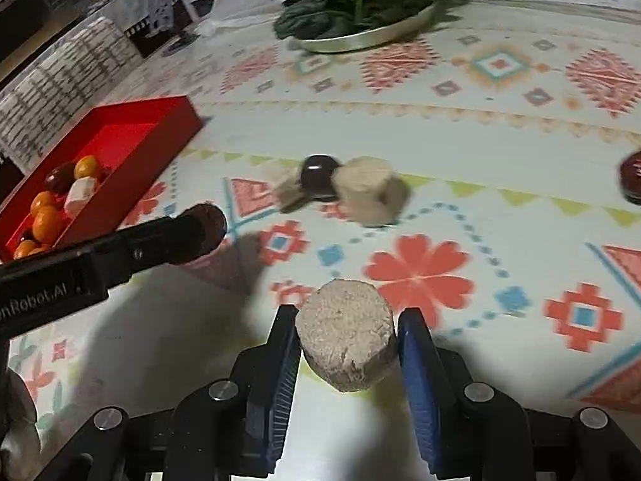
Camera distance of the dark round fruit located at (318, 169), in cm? That's 22.1 centimeters.
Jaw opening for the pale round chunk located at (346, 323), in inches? It measures about 1.1 inches.
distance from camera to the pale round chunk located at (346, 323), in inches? Around 4.3 inches.
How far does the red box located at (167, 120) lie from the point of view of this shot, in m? It's about 0.318 meters away.
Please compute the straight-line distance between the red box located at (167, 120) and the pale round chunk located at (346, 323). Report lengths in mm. Best guess: 290 millimeters.
